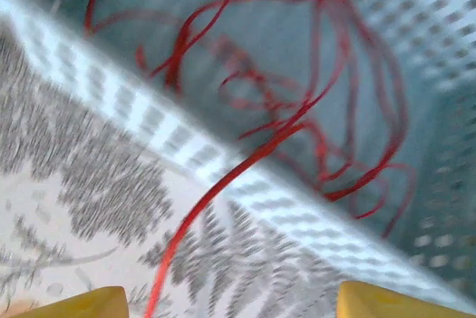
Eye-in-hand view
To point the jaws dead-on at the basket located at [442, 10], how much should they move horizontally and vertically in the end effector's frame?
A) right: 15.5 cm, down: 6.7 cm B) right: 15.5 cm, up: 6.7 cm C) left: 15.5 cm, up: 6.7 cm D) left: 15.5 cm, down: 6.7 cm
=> B
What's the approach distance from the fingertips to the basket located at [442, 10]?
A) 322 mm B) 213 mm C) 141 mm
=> B
